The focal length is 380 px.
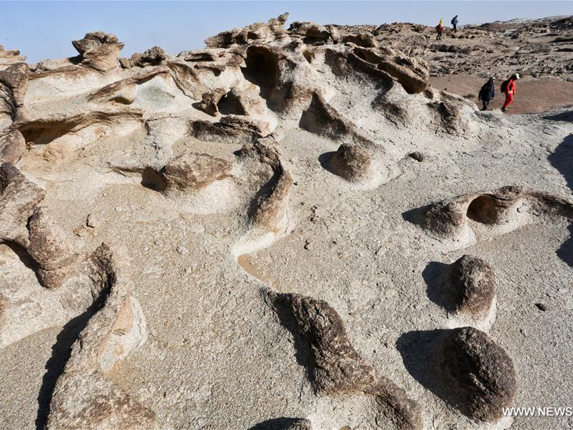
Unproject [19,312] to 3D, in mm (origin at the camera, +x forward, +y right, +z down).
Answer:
(4348, -3116, 1143)

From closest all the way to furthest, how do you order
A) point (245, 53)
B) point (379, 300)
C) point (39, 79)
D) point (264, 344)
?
point (264, 344), point (379, 300), point (39, 79), point (245, 53)

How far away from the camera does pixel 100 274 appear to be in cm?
466

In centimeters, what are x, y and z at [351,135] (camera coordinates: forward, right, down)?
(803, 138, -169)

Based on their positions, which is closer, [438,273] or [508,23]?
[438,273]

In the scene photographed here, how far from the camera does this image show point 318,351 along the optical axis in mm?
4158

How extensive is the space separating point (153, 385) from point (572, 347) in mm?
5157

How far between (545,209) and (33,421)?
7.84 meters

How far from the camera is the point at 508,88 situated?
12006 millimetres

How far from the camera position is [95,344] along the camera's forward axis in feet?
12.5

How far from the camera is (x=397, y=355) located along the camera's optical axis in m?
4.54

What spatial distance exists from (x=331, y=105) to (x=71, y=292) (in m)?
6.78

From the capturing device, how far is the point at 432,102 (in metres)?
9.00

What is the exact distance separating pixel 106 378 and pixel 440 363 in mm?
3639

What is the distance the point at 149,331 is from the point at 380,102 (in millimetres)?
7144

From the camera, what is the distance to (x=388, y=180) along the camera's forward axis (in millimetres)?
7422

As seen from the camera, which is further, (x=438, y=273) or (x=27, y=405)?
(x=438, y=273)

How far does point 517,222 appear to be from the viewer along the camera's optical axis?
21.7ft

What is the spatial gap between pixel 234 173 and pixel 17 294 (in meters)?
3.56

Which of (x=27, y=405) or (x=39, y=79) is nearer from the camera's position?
(x=27, y=405)

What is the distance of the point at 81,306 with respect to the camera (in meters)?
4.54

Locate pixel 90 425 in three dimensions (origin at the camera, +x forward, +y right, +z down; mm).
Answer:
(3285, -1723, 1854)

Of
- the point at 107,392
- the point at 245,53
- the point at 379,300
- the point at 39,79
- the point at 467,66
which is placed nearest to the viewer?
the point at 107,392
